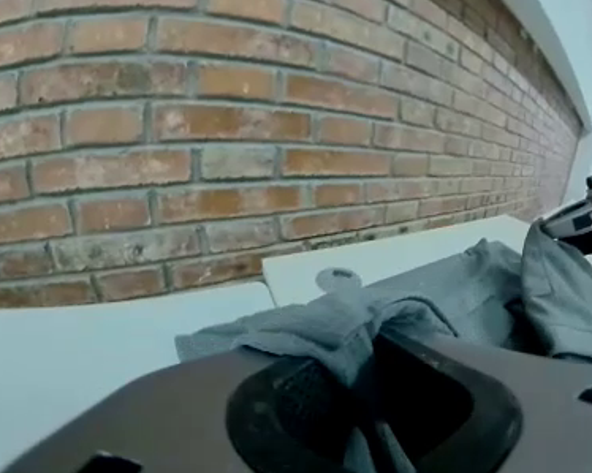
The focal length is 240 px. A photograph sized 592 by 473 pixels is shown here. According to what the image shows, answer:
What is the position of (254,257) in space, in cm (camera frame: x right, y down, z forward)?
(-7.4, 3.6, 43.4)

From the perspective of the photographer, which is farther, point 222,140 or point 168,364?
point 222,140

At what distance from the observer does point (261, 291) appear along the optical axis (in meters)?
0.339

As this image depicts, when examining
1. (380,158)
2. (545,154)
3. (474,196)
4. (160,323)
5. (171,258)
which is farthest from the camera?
(545,154)

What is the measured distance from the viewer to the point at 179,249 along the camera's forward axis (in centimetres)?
37.9

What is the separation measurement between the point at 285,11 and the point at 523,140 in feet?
3.378

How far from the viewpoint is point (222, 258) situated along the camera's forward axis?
1.356 feet

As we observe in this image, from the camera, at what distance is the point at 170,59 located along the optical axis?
10.28 inches

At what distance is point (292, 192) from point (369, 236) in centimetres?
21.9

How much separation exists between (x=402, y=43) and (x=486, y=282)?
1.500 feet

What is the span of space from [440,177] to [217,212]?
53.2cm

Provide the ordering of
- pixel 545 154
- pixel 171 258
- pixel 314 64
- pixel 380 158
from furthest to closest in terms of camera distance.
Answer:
pixel 545 154 > pixel 380 158 > pixel 171 258 > pixel 314 64

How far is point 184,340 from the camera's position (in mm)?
244

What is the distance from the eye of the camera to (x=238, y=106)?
1.044ft

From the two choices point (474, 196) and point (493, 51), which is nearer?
point (493, 51)

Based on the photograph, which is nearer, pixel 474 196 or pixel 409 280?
pixel 409 280

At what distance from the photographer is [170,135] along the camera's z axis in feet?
1.004

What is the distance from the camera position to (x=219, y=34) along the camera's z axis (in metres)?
0.264

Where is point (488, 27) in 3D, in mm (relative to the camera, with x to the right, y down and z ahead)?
(495, -585, 367)

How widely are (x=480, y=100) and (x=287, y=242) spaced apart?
0.653 meters

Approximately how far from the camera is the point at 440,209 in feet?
1.922

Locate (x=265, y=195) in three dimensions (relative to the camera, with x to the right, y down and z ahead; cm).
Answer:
(-5.1, -6.6, 39.3)

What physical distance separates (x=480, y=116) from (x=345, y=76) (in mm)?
477
